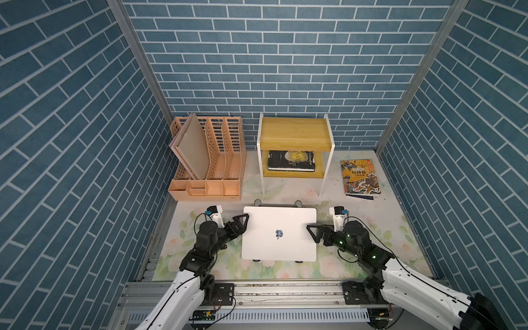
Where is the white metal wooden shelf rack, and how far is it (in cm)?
(274, 134), 83.6 cm
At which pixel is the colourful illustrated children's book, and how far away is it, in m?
(360, 177), 1.086 m
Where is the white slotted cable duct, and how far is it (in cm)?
(332, 315), 71.4 cm
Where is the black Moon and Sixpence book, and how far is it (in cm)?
(291, 161), 93.7 cm
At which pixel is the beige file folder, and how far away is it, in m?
(192, 146), 0.993 m
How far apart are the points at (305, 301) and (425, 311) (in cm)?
37.1
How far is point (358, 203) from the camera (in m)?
1.02
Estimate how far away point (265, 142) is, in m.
0.80
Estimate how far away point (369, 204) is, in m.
1.01
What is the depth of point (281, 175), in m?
0.92
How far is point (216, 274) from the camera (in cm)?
79.6
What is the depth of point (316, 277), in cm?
79.8
